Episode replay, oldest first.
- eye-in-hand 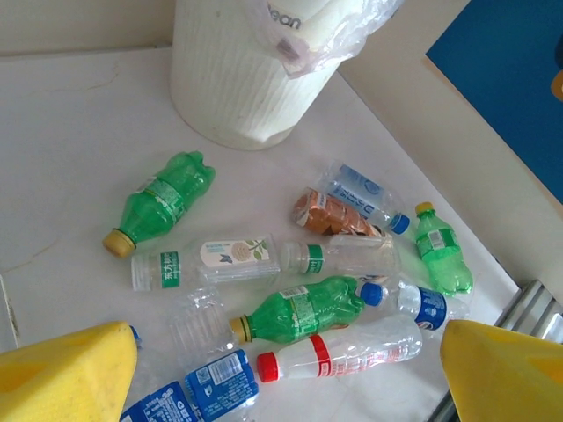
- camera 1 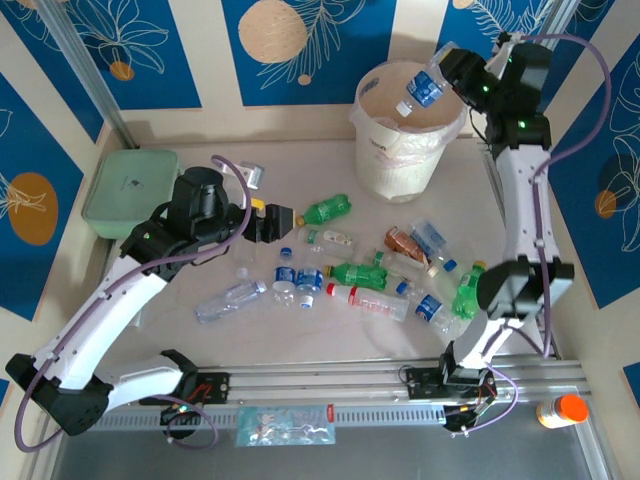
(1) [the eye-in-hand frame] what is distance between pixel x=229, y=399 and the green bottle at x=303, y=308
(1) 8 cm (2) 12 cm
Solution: 2
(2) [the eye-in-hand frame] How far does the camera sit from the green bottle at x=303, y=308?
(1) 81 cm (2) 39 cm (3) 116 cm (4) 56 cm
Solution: 2
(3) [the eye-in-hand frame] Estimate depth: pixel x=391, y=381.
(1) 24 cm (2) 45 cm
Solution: 2
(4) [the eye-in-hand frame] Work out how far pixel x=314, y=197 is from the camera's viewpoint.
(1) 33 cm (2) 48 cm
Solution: 2
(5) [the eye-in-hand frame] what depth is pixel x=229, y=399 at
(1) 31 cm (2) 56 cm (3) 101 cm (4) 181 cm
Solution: 1
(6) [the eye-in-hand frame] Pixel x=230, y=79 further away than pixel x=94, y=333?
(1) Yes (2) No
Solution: 1
